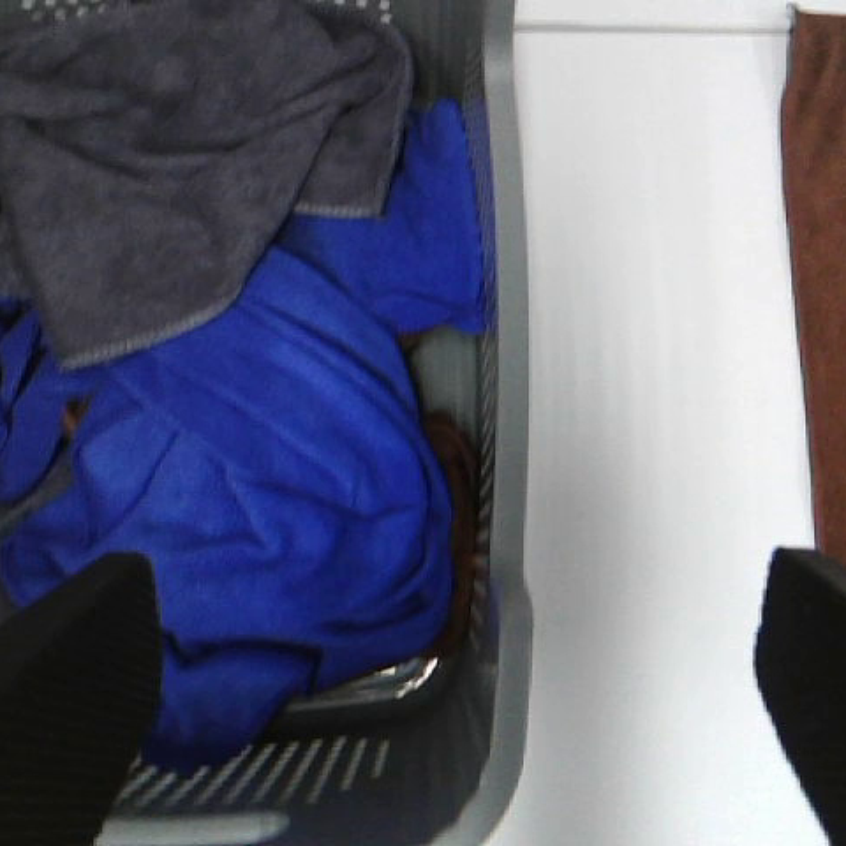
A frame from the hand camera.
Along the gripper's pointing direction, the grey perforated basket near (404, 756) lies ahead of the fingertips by 0.153 metres.
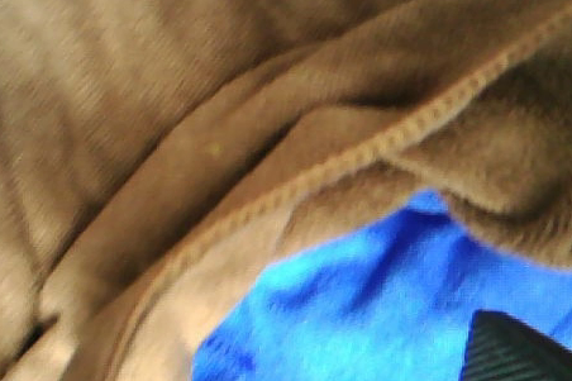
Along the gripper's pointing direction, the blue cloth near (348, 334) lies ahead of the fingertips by 0.036 metres.
